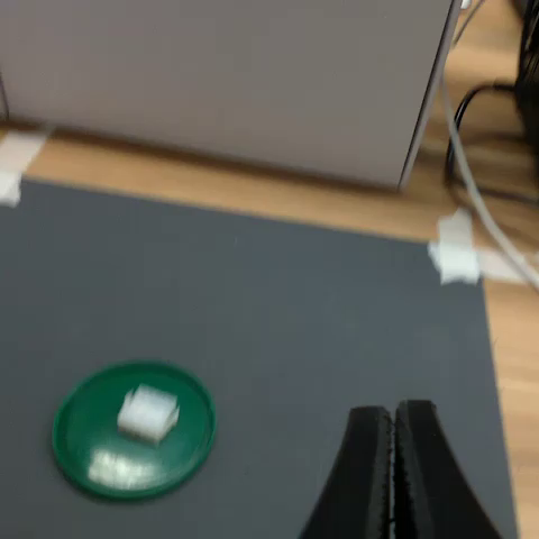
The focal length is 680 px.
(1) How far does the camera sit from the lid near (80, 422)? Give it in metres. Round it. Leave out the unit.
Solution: 0.38
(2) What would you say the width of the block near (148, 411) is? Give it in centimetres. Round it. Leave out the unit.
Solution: 3
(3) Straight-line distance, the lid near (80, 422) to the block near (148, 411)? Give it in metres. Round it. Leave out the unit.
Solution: 0.04
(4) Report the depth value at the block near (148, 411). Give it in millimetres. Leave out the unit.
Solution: 386
